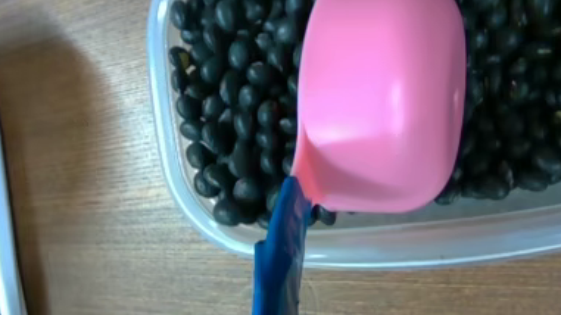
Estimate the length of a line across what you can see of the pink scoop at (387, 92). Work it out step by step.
Real span ≈ 4.4 cm
Opposite edges: (299, 86), (462, 98)
Span in pixels = √((462 − 299)² + (98 − 86)²) = 163 px
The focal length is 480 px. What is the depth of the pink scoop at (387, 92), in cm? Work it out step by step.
Distance = focal length × real span / span in pixels = 480 × 4.4 / 163 = 13.0 cm
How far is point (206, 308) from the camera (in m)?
0.253
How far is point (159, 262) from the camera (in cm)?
26.3
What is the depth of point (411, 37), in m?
0.122
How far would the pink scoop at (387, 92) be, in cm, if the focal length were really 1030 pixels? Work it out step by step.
Distance = focal length × real span / span in pixels = 1030 × 4.4 / 163 = 27.8 cm
